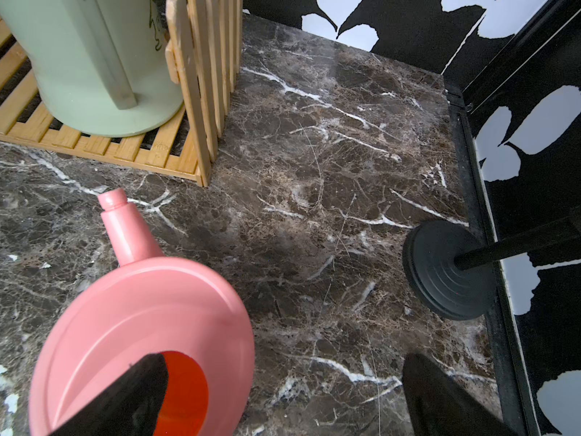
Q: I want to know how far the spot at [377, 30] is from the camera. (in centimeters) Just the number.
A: 44.2
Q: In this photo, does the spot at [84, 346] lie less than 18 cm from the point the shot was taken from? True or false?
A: True
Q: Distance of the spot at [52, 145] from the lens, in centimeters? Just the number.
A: 24.4
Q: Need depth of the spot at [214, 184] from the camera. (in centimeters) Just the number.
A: 28.7
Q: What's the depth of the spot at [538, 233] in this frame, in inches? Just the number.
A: 8.5
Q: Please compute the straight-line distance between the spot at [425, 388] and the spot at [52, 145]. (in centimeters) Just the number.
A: 35.3
